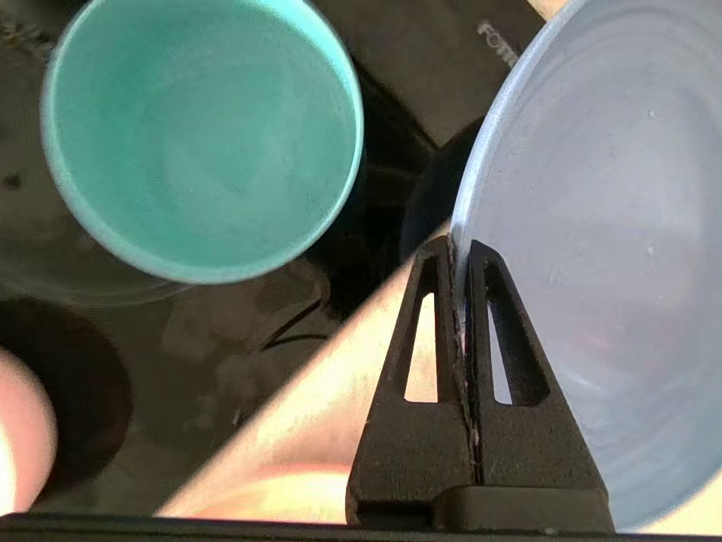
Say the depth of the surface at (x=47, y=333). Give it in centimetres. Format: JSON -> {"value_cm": 24.7}
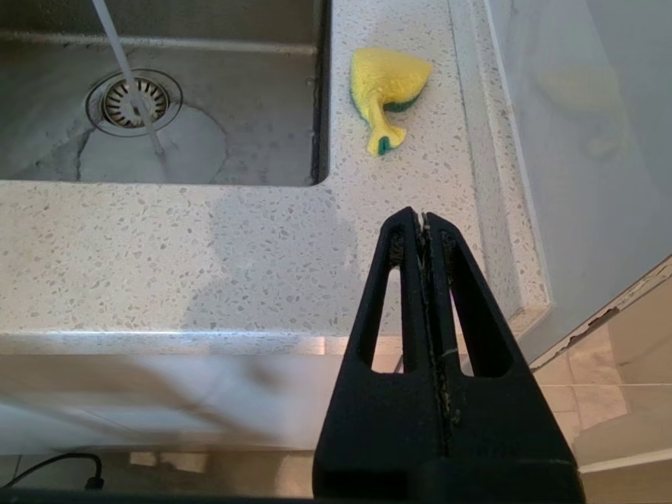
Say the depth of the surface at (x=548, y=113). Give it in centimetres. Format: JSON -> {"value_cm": 25.4}
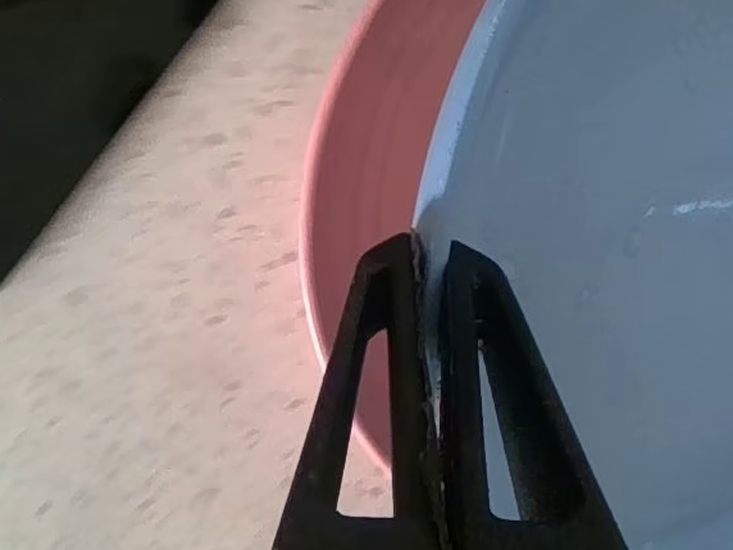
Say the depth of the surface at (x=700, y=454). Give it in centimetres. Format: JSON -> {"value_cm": 21.0}
